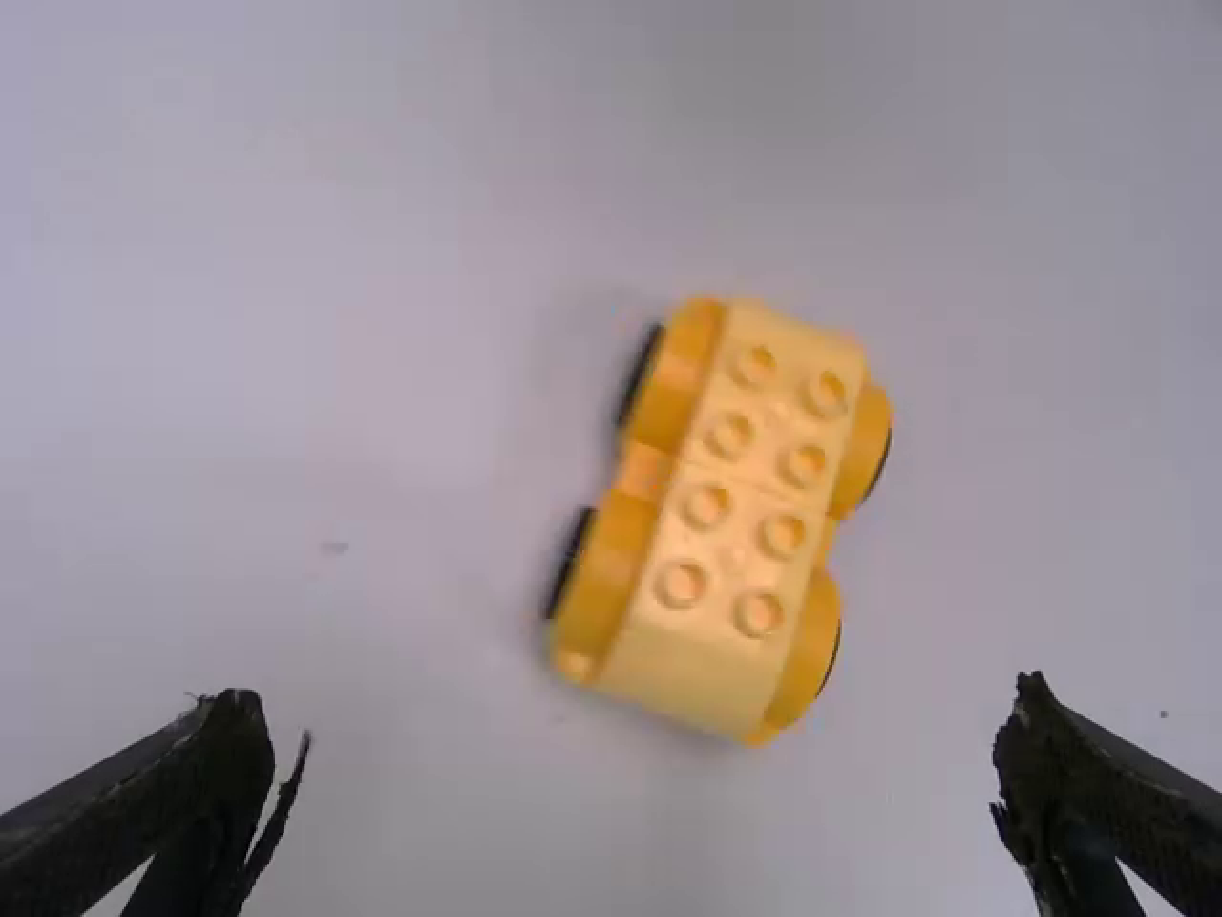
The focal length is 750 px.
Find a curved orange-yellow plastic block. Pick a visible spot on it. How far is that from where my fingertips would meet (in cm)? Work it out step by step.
Where the fingertips would meet: pixel (631, 736), depth: about 9.5 cm
Curved orange-yellow plastic block: pixel (697, 612), depth: about 13.5 cm
Ahead = object depth - fingertip depth = 13.5 - 9.5 = 4.0 cm
Right of the fingertips: about 1.2 cm
Down from the fingertips: about -0.8 cm
Distance = sqrt(ahead^2 + right^2 + down^2) = sqrt(4.0^2 + 1.2^2 + (-0.8)^2) = 4.3 cm
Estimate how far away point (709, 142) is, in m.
0.210
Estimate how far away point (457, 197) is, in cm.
19.2
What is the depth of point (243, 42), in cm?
19.3
